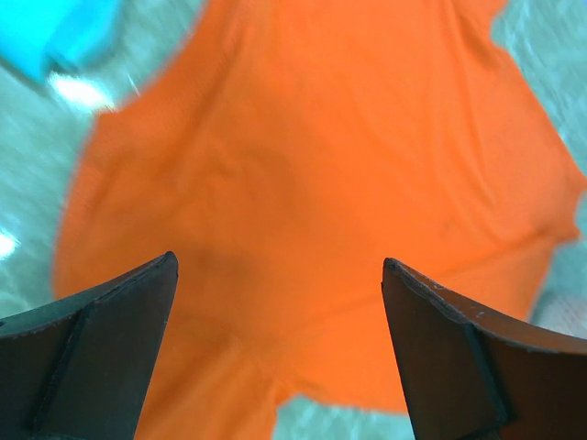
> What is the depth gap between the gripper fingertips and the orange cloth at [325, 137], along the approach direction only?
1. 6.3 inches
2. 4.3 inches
1. 6.3 inches
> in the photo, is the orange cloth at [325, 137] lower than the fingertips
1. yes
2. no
2. no
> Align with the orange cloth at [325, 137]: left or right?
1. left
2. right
2. right
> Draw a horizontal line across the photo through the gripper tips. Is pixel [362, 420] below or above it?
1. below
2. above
1. below
